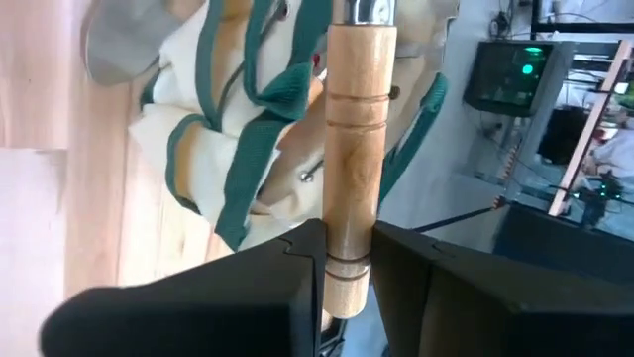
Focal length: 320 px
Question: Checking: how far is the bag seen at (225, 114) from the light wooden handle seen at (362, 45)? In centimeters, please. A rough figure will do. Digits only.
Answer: 10

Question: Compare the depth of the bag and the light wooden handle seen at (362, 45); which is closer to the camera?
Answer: light wooden handle

